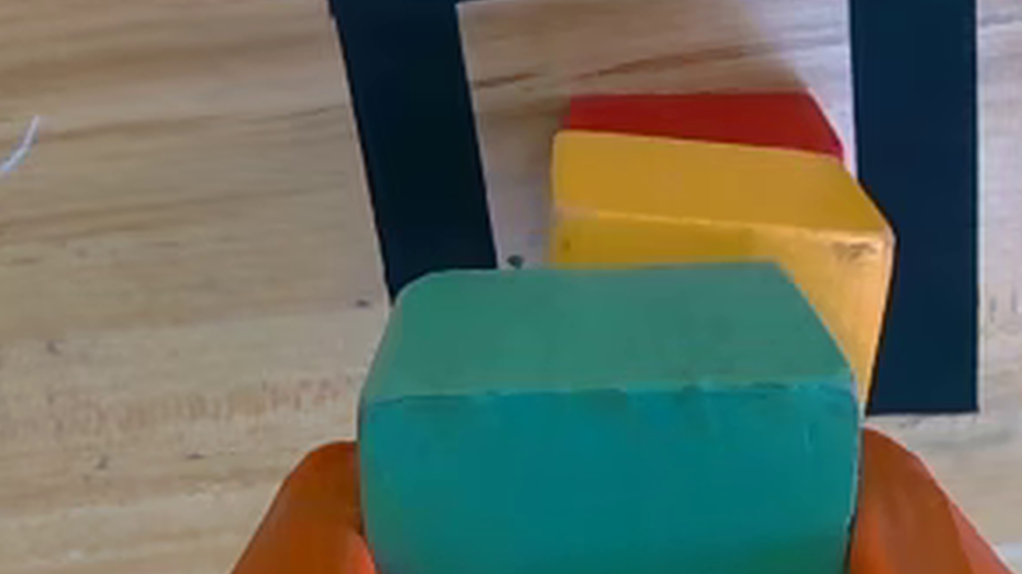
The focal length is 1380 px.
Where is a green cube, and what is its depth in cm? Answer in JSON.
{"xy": [610, 572], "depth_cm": 12.1}
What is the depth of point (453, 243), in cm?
23.8
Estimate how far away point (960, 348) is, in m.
0.240
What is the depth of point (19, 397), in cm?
25.6
